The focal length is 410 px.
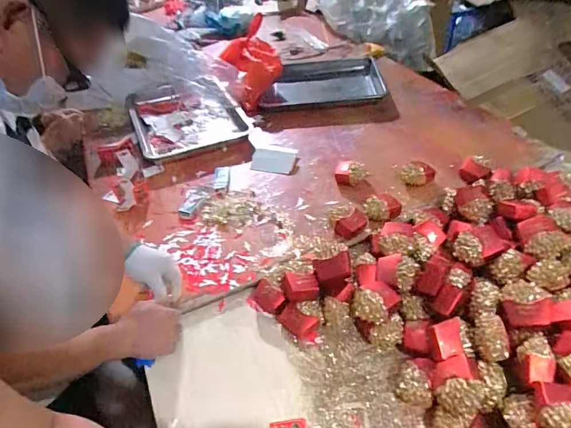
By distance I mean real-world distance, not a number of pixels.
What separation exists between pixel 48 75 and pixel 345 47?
1767 mm

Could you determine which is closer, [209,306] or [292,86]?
[209,306]

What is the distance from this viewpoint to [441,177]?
105.9 centimetres

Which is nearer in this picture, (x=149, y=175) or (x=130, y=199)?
(x=130, y=199)

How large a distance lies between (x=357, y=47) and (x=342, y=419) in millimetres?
1823

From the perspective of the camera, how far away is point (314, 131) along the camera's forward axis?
1.298m

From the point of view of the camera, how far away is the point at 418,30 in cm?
185.3

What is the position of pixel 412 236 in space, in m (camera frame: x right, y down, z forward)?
(0.268, 0.047, 0.859)

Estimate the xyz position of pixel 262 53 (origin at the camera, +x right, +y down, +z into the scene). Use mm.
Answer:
(-93, -654, 1654)

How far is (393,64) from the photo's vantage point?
5.975 ft

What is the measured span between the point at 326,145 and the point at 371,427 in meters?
0.813

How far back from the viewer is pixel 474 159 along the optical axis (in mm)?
1040

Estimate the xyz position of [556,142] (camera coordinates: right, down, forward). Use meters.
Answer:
(0.943, -0.250, 1.411)

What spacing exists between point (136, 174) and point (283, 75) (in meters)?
0.732

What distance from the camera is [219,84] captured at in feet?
5.401

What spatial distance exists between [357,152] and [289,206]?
324 mm

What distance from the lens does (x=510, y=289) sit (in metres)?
0.718

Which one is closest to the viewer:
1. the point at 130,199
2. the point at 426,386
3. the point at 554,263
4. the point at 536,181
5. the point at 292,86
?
the point at 426,386

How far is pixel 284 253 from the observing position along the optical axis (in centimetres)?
91.6

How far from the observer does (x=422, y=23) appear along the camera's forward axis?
183.3 centimetres

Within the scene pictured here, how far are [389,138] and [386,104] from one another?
0.596ft

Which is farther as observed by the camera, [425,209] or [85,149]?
[85,149]

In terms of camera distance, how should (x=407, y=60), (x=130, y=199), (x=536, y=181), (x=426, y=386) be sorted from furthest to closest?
(x=407, y=60) → (x=130, y=199) → (x=536, y=181) → (x=426, y=386)
